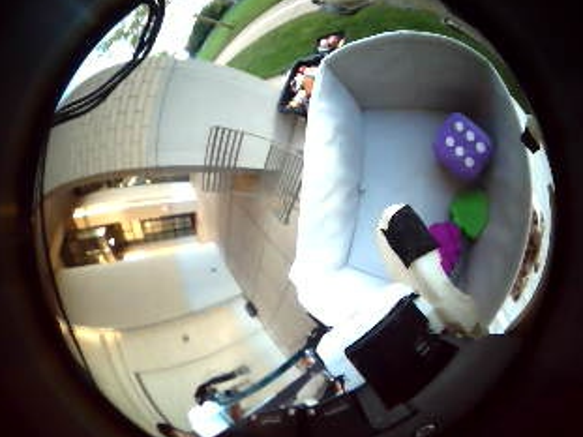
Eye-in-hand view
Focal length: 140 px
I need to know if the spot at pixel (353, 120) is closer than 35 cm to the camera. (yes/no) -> yes
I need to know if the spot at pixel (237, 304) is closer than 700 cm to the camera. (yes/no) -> yes
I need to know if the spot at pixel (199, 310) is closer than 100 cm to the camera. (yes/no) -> no
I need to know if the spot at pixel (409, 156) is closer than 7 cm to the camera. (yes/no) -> no
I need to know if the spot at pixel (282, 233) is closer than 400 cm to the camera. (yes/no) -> yes
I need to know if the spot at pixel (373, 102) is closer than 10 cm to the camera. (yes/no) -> no
